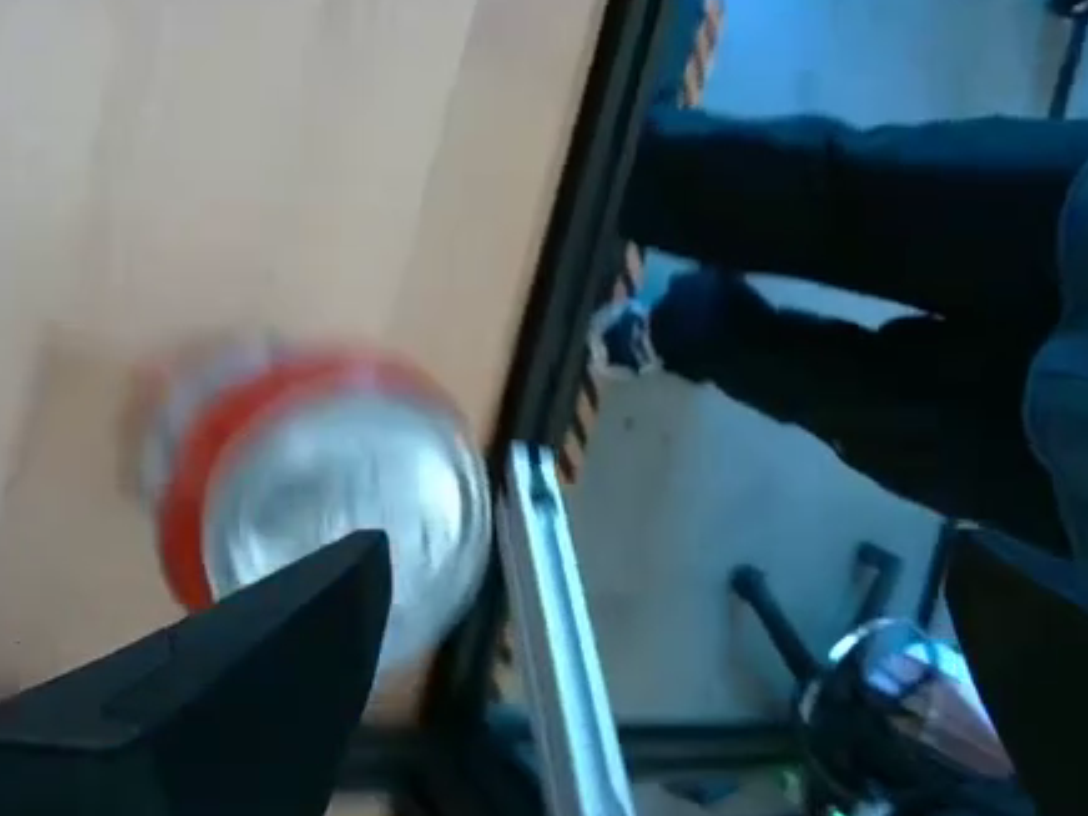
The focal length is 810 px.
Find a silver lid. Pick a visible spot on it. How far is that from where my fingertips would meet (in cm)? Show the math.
Where the fingertips would meet: pixel (661, 564), depth: about 11.0 cm
Silver lid: pixel (365, 462), depth: about 15.3 cm
Ahead = object depth - fingertip depth = 15.3 - 11.0 = 4.3 cm
Right of the fingertips: about -5.2 cm
Down from the fingertips: about -1.2 cm
Total distance = sqrt(ahead^2 + right^2 + down^2) = sqrt(4.3^2 + (-5.2)^2 + (-1.2)^2) = 6.9 cm
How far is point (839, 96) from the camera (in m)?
1.521
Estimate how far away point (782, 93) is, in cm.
143.8
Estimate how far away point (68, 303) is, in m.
0.224
